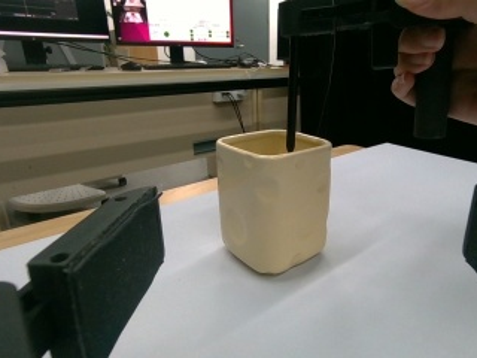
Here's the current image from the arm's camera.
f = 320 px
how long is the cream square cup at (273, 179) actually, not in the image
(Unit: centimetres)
13.7 cm
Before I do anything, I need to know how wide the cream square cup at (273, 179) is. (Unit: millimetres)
96 mm
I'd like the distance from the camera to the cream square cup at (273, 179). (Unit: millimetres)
242 mm
